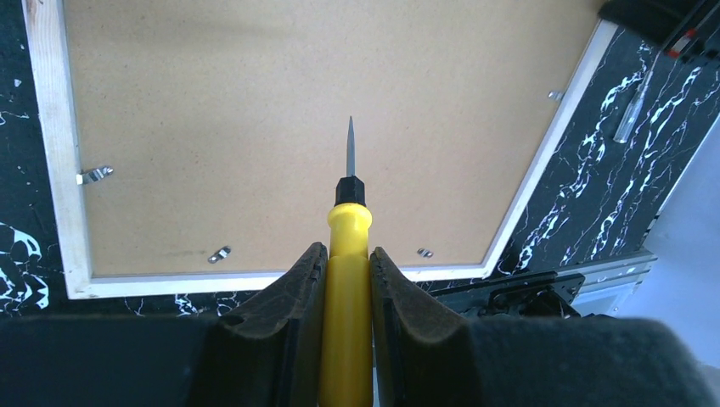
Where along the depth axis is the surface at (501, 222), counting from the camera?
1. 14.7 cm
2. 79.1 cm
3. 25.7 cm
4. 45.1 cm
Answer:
4
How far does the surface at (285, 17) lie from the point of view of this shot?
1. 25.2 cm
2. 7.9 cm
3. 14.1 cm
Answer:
1
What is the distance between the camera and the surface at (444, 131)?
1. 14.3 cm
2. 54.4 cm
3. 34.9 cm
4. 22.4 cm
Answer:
3
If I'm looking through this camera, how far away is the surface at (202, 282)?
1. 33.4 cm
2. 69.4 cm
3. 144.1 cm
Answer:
1
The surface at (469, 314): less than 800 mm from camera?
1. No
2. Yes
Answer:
2
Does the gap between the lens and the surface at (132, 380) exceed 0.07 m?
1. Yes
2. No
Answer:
2
